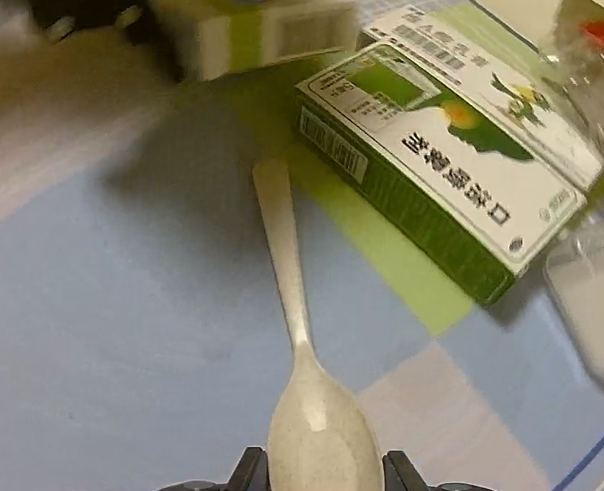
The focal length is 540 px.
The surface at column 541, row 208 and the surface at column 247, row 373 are 12.8 cm apart.
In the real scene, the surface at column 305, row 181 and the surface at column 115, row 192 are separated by 8.2 cm, point to point.
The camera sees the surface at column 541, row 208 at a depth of 20.0 cm.
